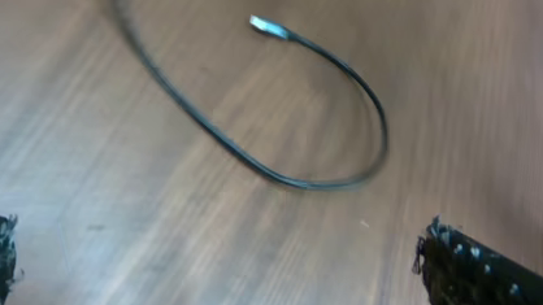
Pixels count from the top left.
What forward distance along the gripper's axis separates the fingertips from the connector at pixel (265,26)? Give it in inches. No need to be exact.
11 inches

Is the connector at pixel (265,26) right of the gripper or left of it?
right

